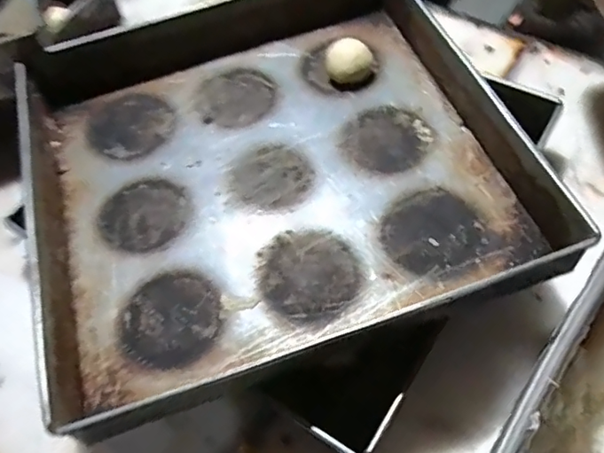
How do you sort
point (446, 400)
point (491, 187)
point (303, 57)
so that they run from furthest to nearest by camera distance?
point (303, 57) → point (491, 187) → point (446, 400)

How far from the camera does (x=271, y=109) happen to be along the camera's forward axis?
573 mm

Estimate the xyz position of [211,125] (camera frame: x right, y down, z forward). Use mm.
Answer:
(-95, -106, 567)

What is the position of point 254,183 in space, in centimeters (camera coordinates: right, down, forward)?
(-4.6, -4.2, 52.0)

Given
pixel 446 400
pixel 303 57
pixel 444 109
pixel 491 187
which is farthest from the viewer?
pixel 303 57

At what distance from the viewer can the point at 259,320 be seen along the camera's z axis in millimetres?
446

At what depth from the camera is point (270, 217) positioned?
1.636 ft

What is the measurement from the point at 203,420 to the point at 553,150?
450 millimetres

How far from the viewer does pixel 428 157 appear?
520mm

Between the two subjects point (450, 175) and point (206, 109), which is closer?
point (450, 175)

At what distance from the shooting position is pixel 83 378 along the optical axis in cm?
42.4

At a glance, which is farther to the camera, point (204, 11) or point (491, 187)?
point (204, 11)

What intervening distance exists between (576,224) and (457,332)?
0.12 meters

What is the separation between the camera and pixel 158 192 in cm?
52.6

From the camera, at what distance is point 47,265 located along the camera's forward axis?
0.44 metres

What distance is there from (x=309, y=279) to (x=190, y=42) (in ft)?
1.00

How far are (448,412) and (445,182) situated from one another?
0.20m

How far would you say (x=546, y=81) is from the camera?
63.8 centimetres

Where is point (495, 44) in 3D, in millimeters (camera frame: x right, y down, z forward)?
(240, -227, 679)

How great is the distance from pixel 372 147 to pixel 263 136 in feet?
0.36

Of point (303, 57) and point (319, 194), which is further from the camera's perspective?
point (303, 57)

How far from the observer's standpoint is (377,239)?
47.7 cm

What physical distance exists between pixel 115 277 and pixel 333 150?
238 millimetres
